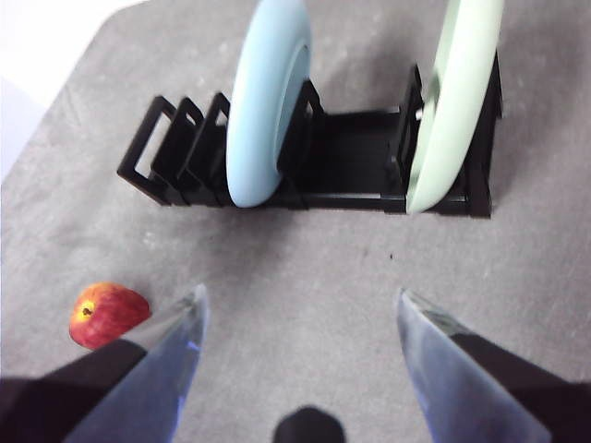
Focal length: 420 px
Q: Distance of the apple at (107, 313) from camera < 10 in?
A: no
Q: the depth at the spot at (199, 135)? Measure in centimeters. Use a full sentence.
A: Relative to the camera, the spot at (199, 135) sits at a depth of 45.2 cm.
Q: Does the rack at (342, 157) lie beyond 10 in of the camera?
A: yes
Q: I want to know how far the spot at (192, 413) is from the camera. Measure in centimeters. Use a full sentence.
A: In camera coordinates, the spot at (192, 413) has a depth of 38.6 cm.
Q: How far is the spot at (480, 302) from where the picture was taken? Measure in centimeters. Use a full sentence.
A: The spot at (480, 302) lies at roughly 32.3 cm from the camera.
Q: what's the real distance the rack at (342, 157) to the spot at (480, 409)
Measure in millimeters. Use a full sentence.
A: As the crow flies, the rack at (342, 157) to the spot at (480, 409) is 375 mm.
